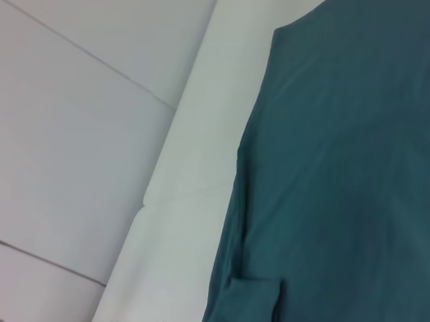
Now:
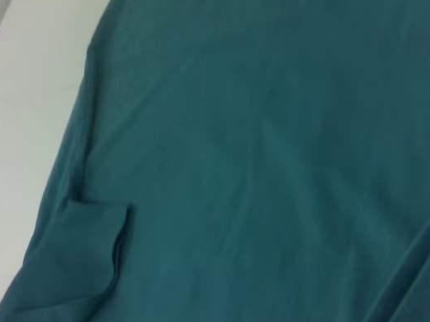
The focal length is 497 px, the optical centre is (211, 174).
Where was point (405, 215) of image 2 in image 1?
out of view
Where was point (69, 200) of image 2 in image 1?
[232, 278]
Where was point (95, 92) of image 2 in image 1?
[246, 186]
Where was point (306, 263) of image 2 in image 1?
out of view
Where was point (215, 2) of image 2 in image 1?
[339, 102]
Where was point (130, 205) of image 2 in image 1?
[282, 280]
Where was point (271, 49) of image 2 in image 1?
[392, 138]
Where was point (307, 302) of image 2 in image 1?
out of view
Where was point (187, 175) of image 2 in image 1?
[328, 251]
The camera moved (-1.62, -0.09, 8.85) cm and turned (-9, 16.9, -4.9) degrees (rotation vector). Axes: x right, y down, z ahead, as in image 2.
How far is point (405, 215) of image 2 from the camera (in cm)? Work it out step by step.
Match in image 1: out of view, so can't triangulate
Estimated depth ≈ 28.4 cm
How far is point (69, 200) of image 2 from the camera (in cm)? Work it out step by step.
Match in image 1: (232, 278)
Lens distortion: small
Corrected for the turn = (232, 278) rotated by (9, -16.9, 4.9) degrees = (78, 195)
Parallax in x = 78 − 69 = 9 px, too small to triangulate
Estimated depth ≈ 45.9 cm
